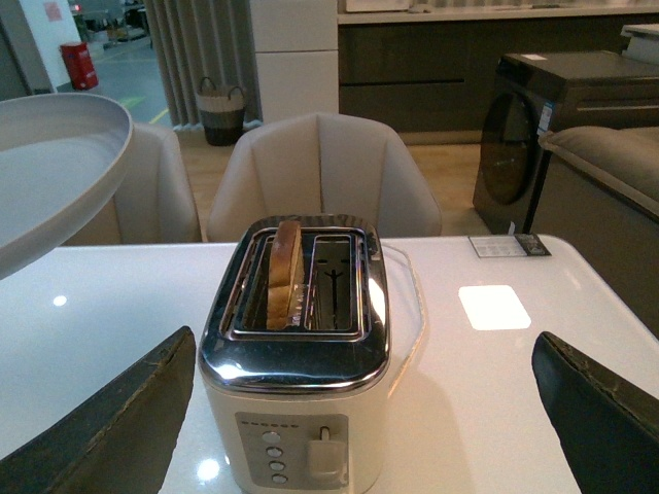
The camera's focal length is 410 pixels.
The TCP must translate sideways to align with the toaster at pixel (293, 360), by 3.4 cm left.
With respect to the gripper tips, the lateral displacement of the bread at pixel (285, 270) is 4.6 cm left.
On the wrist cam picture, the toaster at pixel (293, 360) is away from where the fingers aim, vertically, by 14.8 cm down.
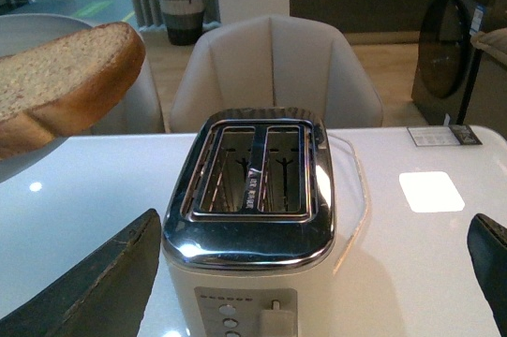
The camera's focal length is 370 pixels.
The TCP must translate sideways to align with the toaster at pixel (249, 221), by 3.7 cm left.
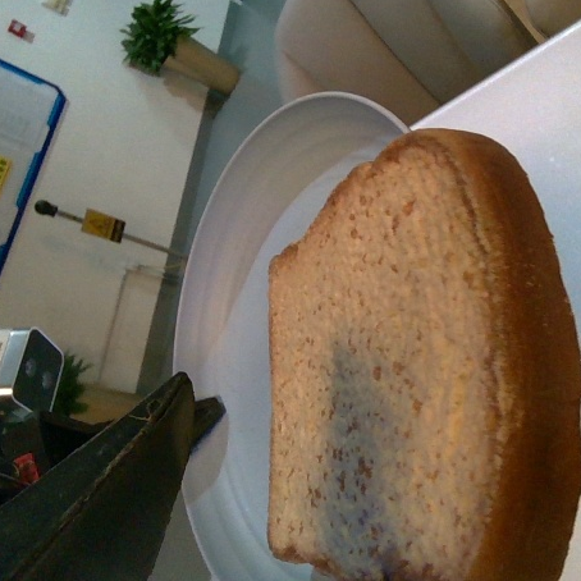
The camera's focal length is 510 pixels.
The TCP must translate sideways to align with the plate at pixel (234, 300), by 7.9 cm left.
